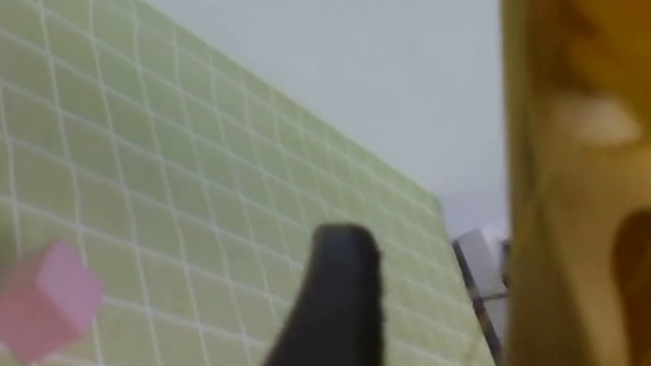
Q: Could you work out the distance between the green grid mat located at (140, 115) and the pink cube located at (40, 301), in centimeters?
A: 23.3
